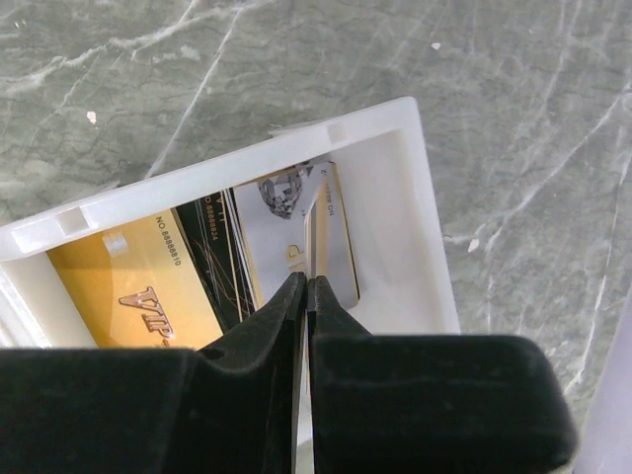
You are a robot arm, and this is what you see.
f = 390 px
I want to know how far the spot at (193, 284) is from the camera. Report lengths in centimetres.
That's 19.0 centimetres.

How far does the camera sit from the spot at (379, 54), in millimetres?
I'd say 220 millimetres.

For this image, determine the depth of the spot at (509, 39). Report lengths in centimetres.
Around 24.9 centimetres.

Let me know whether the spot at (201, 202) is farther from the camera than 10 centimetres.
yes

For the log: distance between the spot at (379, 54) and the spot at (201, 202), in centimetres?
Estimated: 13.0 centimetres.

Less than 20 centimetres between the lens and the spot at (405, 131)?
yes

